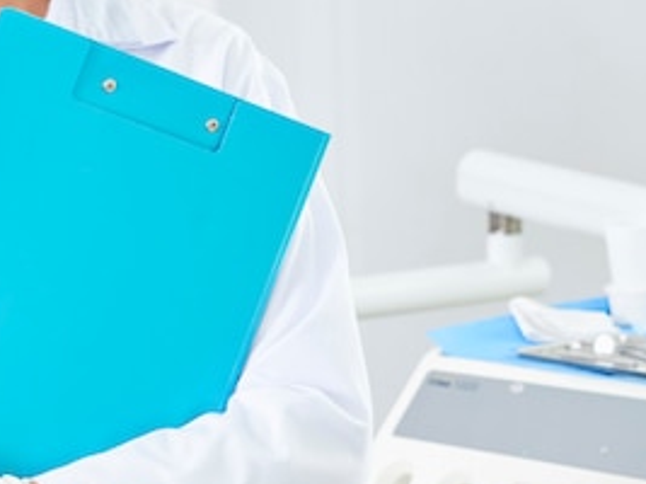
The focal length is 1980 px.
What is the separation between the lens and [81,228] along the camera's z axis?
1209 mm

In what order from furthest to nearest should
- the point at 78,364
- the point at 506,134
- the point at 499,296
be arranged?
1. the point at 506,134
2. the point at 499,296
3. the point at 78,364

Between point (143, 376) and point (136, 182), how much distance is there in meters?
0.12

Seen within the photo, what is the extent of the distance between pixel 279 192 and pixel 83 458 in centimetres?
20

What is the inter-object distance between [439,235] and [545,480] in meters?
1.25

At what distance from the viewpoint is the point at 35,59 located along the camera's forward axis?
3.85 feet

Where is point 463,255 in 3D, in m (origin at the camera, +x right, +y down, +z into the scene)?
(0.23, 0.02, 3.26)

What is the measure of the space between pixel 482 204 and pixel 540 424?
0.66m

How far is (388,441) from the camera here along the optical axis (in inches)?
84.8

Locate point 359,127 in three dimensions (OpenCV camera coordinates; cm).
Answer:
(6, -19, 329)

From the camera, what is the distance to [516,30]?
3.16m

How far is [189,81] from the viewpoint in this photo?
120 cm

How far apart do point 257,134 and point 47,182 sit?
0.13 metres

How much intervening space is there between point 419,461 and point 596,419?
8.0 inches

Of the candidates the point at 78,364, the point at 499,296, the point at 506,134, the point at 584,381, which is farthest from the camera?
the point at 506,134

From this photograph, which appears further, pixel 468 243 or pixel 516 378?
pixel 468 243

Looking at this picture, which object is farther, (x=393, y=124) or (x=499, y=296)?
(x=393, y=124)

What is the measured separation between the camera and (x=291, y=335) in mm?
1270

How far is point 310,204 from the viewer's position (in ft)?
4.33

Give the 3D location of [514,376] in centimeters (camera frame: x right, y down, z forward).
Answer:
(21, 14, 214)

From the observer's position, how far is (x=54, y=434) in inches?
48.0

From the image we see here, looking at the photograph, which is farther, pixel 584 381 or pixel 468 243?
pixel 468 243

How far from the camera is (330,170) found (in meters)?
3.32
